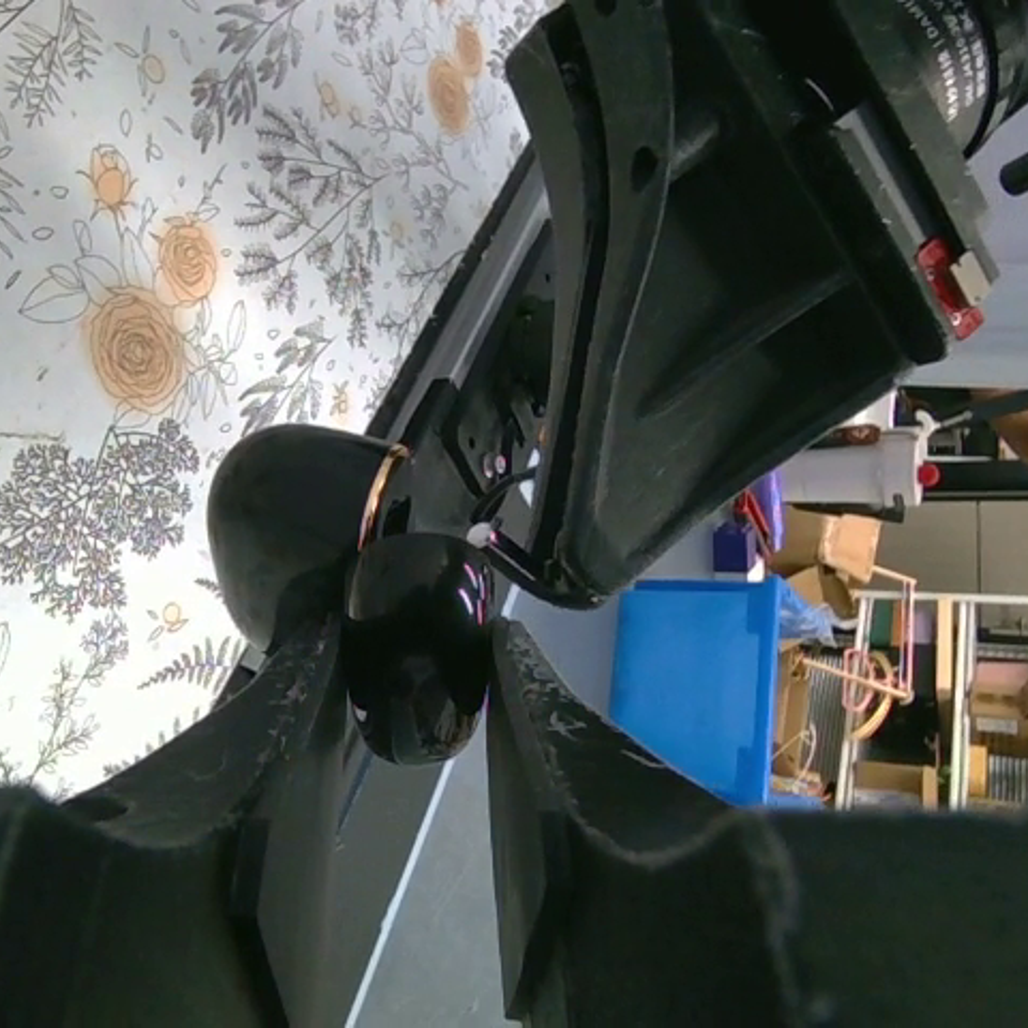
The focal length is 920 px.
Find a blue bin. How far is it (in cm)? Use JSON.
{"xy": [697, 626], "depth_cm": 63.0}
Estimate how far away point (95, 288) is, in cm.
29.5
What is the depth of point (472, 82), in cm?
50.2
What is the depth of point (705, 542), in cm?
85.3
